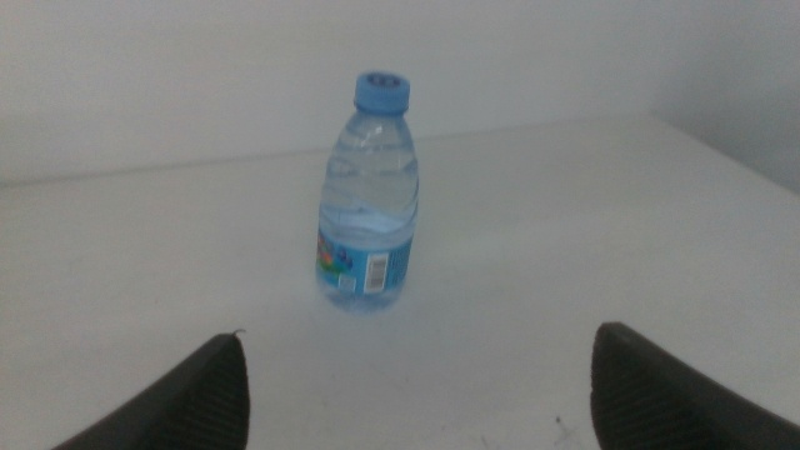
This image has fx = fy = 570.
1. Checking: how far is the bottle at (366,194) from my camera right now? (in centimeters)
Looks like 33.3 centimetres.
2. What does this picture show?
A clear plastic bottle stands on a pale surface, with the dark fingers of a gripper at the lower edge of the view.
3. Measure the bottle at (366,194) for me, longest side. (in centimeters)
It comes to about 15.4 centimetres.
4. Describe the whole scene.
A clear plastic bottle with a label stands upright on a plain, light-coloured surface, with a pale wall behind it. Two dark gripper fingers reach in from the bottom left and bottom right, and there are a few small dark marks on the surface near the bottom. The image is slightly blurry and dim.
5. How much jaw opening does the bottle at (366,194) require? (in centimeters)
That'd be about 6.0 centimetres.
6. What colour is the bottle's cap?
Blue
